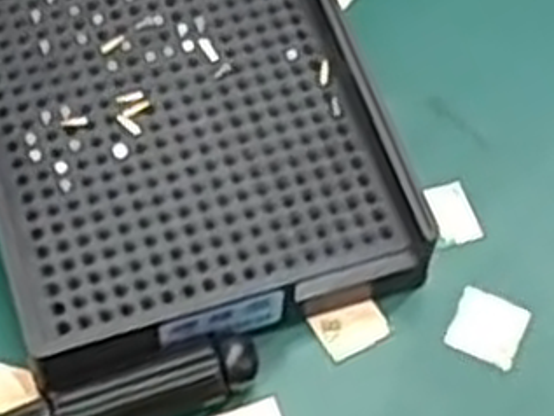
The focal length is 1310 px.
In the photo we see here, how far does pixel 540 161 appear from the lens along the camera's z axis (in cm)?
31.8

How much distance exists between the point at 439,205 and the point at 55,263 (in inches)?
3.56

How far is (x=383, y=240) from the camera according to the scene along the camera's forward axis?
0.955 ft

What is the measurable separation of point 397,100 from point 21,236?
0.320 feet

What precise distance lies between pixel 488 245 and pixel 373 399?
0.05m

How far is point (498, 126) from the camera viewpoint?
1.055 feet

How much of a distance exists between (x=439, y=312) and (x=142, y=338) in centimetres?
6.9

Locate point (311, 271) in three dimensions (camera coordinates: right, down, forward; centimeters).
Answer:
(0.8, 1.4, 28.6)

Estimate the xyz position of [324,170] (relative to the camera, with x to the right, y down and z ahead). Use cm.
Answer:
(1.1, -0.9, 29.8)

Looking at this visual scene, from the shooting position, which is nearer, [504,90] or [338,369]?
[338,369]

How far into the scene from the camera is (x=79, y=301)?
28.0 cm

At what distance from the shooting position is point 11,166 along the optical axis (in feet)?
0.96

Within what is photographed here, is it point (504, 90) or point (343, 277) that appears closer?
point (343, 277)

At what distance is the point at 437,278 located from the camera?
0.30m

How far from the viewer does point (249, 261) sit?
0.29 m

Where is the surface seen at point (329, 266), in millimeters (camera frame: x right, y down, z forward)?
(11, 13, 287)

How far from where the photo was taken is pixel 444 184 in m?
0.31

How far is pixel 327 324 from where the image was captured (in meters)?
0.30

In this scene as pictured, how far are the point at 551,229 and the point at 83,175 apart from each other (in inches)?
4.31

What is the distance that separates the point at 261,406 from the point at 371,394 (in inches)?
0.95
